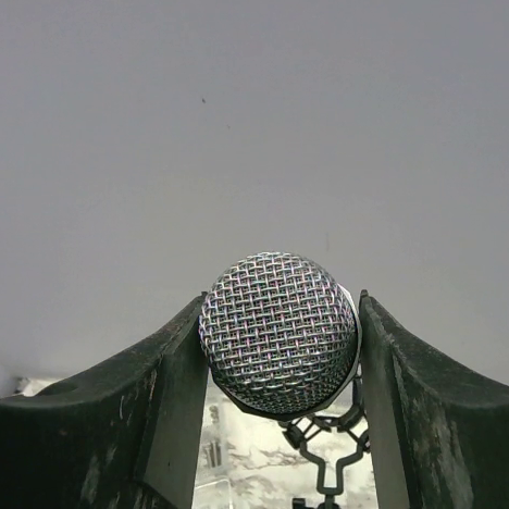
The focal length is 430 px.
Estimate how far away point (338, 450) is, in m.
0.618
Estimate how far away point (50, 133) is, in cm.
43.0
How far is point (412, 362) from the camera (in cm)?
8.7
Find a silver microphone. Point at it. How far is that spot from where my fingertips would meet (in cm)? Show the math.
Where the fingertips would meet: at (287, 306), depth ≈ 14.9 cm
Silver microphone: at (278, 324), depth ≈ 10.8 cm
Forward = object depth - fingertip depth = 10.8 - 14.9 = -4.1 cm
Right of the fingertips ≈ -0.1 cm
Down from the fingertips ≈ -0.1 cm
Distance = sqrt(forward^2 + right^2 + down^2) = sqrt((-4.1)^2 + (-0.1)^2 + (-0.1)^2) = 4.1 cm
